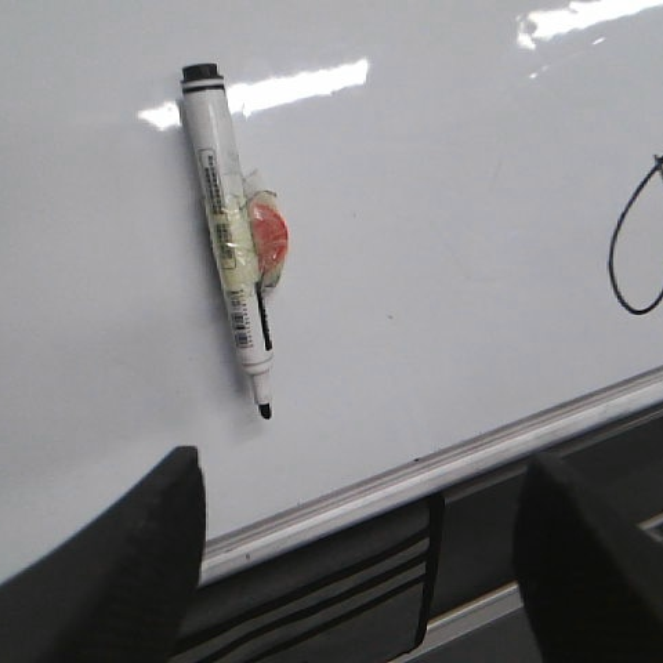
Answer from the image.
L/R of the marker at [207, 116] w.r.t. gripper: Left
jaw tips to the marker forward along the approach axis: 15.0cm
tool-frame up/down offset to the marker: 4.9cm up
